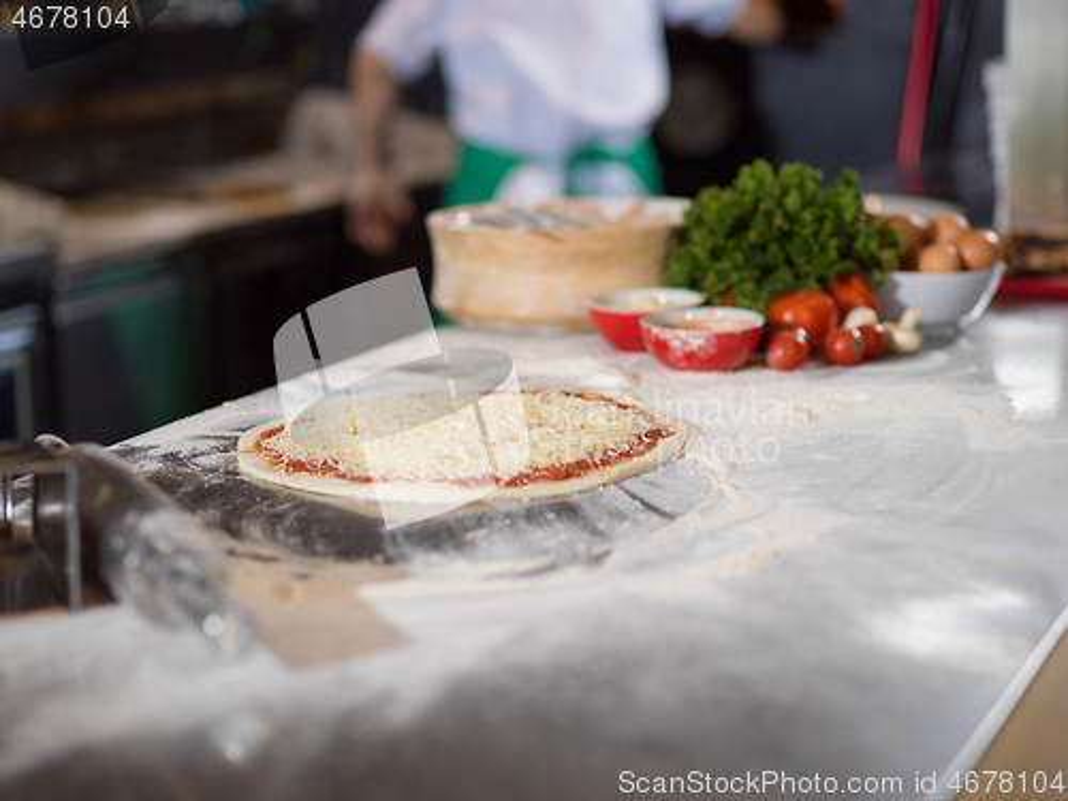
**Question:** closest to cam between the green apron and the white ceramic bowl @ [940, 297]?
**Answer:** The white ceramic bowl is the nearer one.

**Question:** Can you tell me whether the spot at pixel [9, 573] or the red ceramic bowl @ [703, 338] is closer to the camera?
**Answer:** Pretty sure it's the spot at pixel [9, 573].

**Question:** Depth to the spot at pixel [154, 77], please.
**Answer:** Roughly 278 centimeters from the viewpoint.

**Question:** Determine the distance from the raw pizza dough @ [460, 447] to the spot at pixel [690, 639].
**Answer:** About 29 centimeters, straight-line.

